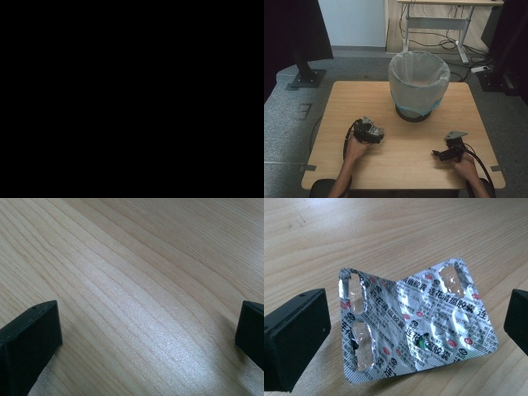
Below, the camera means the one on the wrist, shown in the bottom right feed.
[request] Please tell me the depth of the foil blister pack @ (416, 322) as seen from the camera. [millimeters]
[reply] 106 mm.
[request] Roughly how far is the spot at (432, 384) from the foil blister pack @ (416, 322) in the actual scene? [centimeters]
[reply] 3.5 cm.
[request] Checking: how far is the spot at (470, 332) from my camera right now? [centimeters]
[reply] 8.9 cm.
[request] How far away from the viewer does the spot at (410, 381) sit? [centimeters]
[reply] 9.9 cm.
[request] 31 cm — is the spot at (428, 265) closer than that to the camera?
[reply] Yes.
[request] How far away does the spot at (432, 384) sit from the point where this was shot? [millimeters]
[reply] 98 mm.
